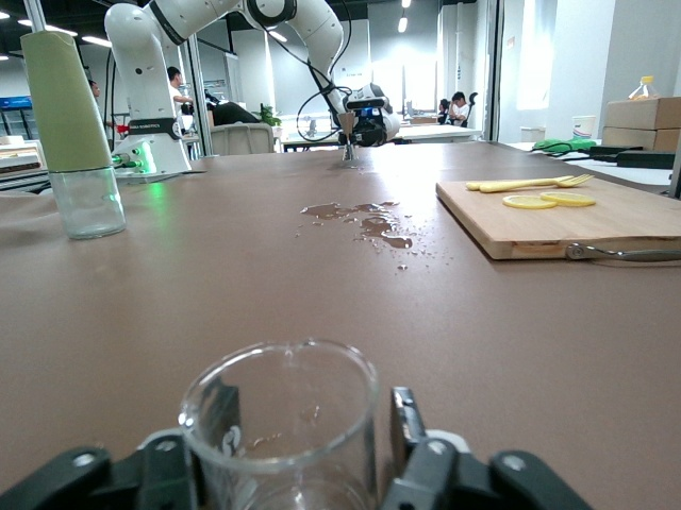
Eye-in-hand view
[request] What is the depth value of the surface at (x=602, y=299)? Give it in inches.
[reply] 10.7 inches
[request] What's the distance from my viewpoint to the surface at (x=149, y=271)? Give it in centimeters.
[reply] 37.9 centimeters
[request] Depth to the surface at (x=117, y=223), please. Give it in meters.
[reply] 0.531 meters
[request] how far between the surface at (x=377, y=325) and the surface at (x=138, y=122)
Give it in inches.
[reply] 39.4 inches
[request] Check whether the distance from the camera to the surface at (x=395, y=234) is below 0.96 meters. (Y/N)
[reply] Y
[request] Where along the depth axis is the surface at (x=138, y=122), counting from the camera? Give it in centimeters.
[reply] 101.7 centimeters
